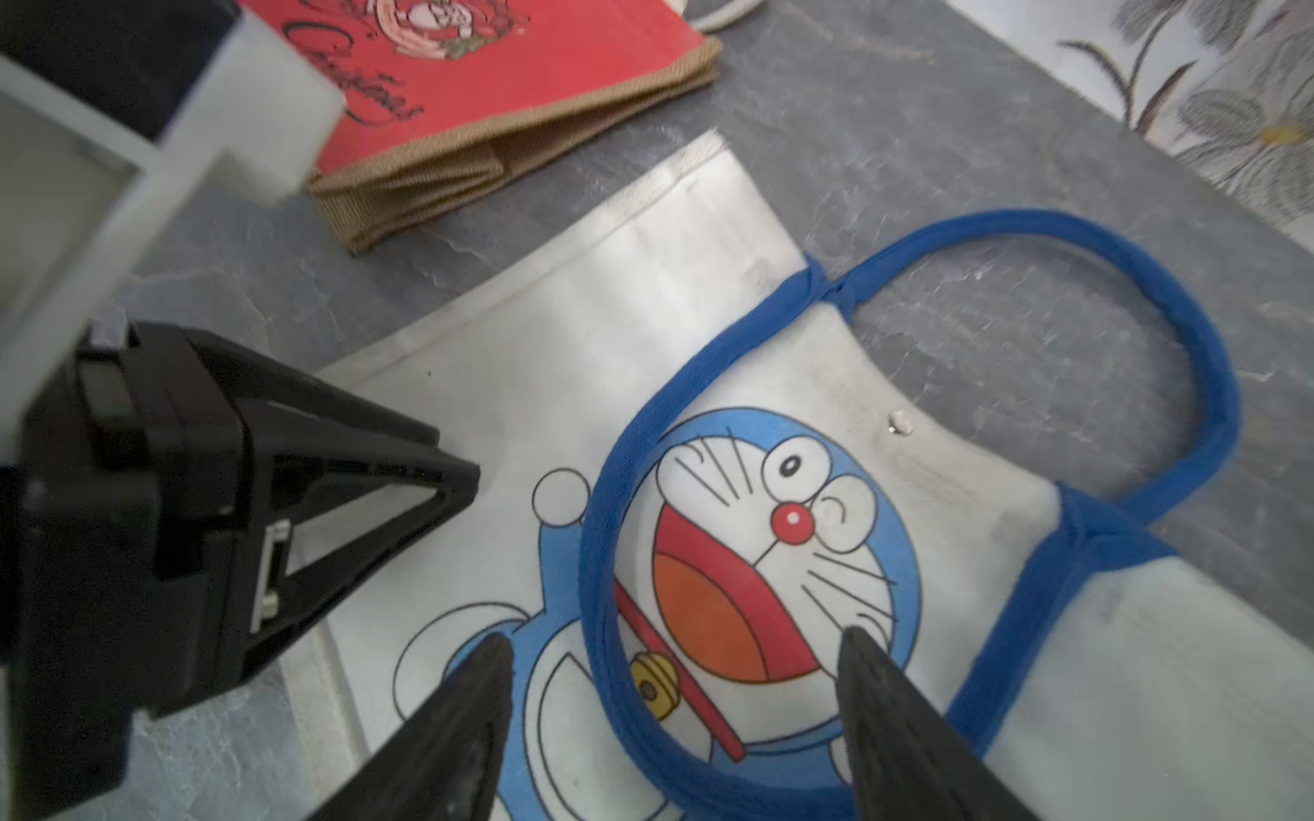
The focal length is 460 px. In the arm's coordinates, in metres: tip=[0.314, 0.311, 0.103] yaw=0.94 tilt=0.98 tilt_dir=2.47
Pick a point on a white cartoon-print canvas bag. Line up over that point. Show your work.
White cartoon-print canvas bag: at (568, 369)
Where the gripper would land: (657, 671)
Error right in the picture ≈ -0.043 m
Error up in the picture ≈ 0.113 m
Picture right, in the arm's axes = (cos(yaw), sin(yaw)) = (cos(0.94), sin(0.94)) = (0.590, 0.808)
Picture up, in the arm's axes = (-sin(yaw), cos(yaw)) = (-0.808, 0.590)
Move = error right · picture right + error up · picture up = -0.043 · (0.590, 0.808) + 0.113 · (-0.808, 0.590) = (-0.117, 0.032) m
New position = tip + move = (0.314, 0.311) + (-0.117, 0.032) = (0.197, 0.343) m
Distance to move = √((-0.117)² + 0.032²) = 0.121 m
Lined up before moving (within 0.02 m)? 0.121 ≥ 0.02, so no
